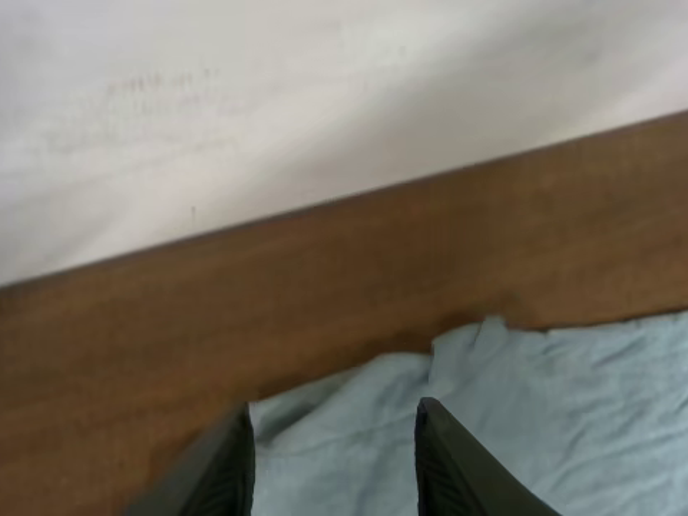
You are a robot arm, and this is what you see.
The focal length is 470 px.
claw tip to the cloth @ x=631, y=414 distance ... 28.8 cm
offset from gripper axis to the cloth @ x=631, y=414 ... right 19.1 cm / down 15.1 cm
